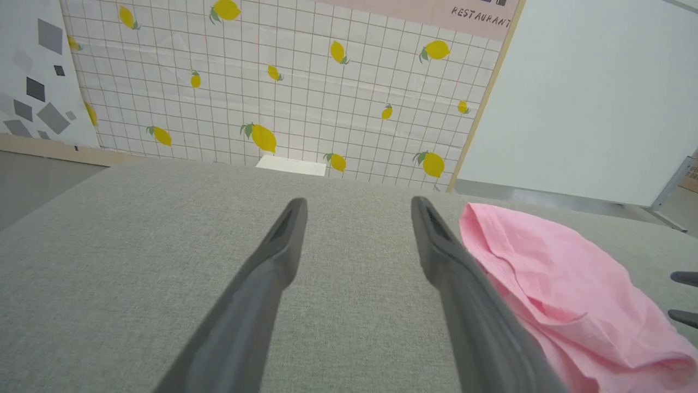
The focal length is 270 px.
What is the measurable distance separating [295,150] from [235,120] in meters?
0.211

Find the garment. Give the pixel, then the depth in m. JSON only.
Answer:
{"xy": [551, 289], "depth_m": 0.206}

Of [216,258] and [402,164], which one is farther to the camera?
[402,164]

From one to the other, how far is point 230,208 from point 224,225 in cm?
3.1

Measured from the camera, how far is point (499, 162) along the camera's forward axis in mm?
1113

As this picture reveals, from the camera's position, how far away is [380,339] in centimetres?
19.9

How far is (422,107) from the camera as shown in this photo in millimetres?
838

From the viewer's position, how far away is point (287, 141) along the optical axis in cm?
89.7

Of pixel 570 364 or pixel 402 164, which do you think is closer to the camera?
pixel 570 364

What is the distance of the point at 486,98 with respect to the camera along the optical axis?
0.822m

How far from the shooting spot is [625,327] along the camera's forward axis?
0.183 meters

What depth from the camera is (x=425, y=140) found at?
35.00 inches

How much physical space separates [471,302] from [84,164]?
4.389ft

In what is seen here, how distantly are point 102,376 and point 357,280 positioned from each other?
0.185 metres

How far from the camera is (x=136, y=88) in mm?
802

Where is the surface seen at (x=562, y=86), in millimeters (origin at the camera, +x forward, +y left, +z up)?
(954, -796, 366)

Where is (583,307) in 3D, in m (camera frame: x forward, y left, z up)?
(0.194, -0.181, -0.094)

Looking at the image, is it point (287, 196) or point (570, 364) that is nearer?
point (570, 364)
